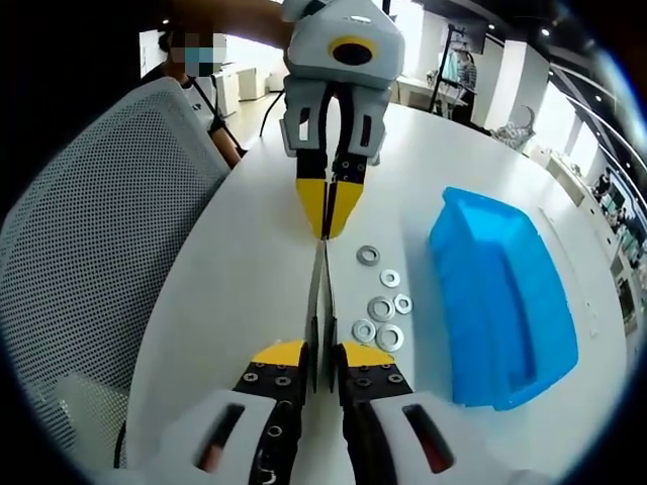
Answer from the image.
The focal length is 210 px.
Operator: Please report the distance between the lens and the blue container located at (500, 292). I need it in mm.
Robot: About 147 mm from the camera.
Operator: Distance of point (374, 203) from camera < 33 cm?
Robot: yes
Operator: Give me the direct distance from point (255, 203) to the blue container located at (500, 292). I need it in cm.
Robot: About 25.4 cm, straight-line.
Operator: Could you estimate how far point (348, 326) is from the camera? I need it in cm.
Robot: About 13.1 cm from the camera.
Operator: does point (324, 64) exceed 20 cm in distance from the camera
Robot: no
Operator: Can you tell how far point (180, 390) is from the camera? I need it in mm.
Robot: About 90 mm.
